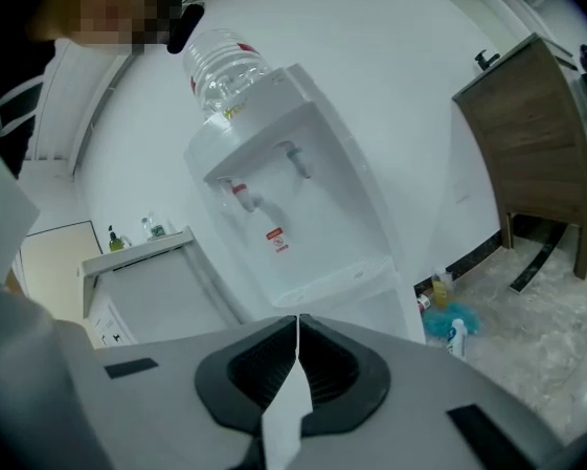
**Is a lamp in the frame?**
no

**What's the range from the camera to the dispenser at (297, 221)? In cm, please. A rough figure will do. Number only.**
28

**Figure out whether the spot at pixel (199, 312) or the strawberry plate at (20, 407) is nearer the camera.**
strawberry plate not visible

